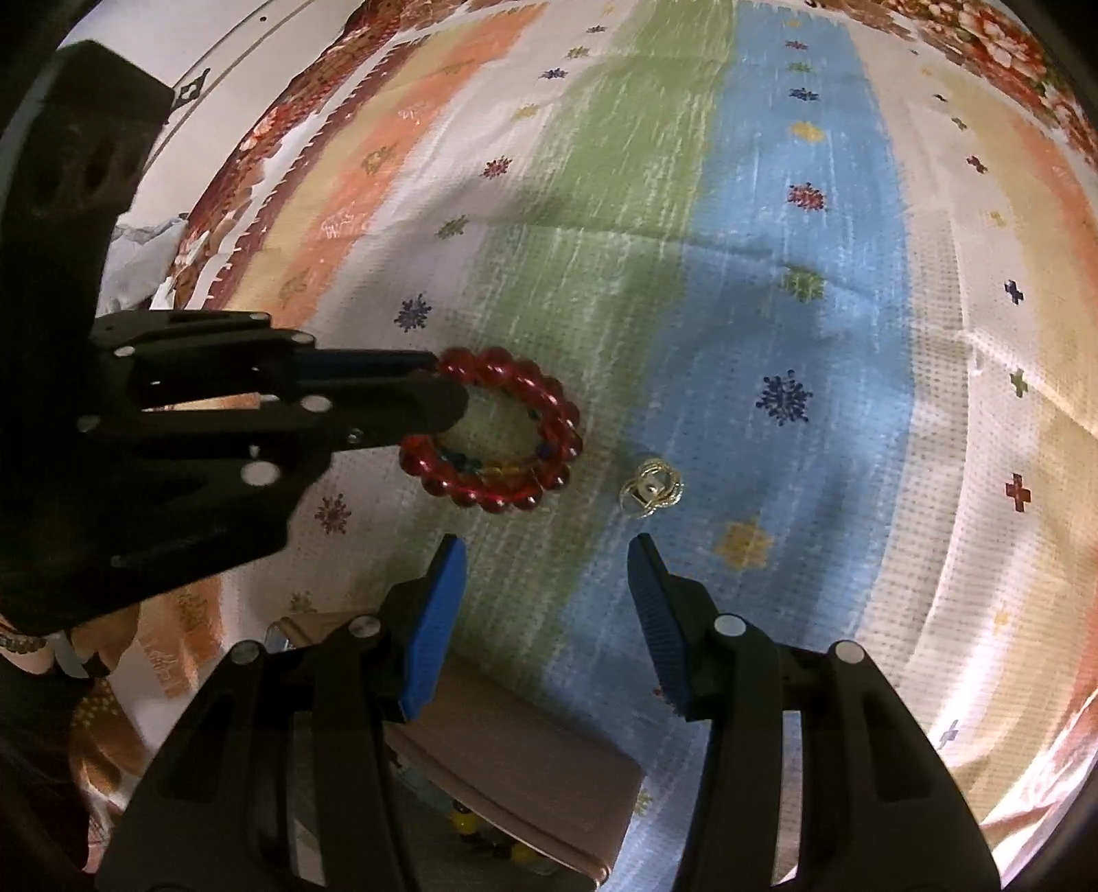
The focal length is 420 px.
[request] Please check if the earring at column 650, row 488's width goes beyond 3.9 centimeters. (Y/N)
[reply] N
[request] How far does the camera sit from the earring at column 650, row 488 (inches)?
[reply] ~6.3 inches
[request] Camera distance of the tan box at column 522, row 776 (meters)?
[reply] ~0.103 meters
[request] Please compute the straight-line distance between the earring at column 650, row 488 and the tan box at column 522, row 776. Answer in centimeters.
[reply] ~11.6 centimeters
